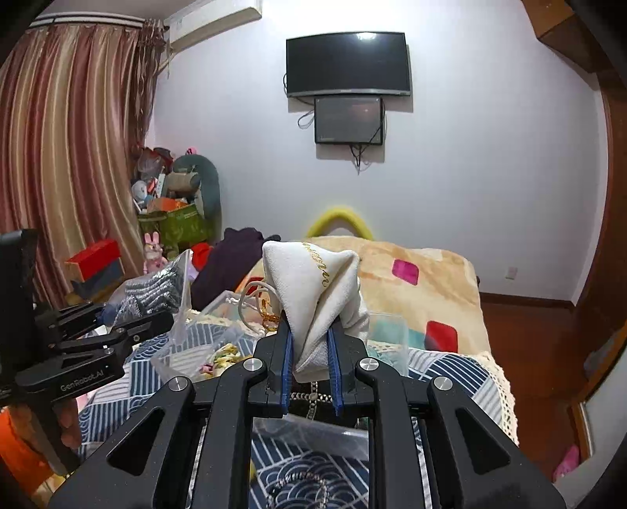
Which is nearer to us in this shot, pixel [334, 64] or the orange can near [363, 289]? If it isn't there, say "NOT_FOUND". NOT_FOUND
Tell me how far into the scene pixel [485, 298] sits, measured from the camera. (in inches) Around 54 in.
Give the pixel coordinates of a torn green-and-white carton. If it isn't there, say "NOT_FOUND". NOT_FOUND
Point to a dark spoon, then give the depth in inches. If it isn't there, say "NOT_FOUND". NOT_FOUND
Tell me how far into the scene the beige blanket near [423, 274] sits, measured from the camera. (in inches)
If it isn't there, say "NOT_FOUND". Its depth is about 26 in.
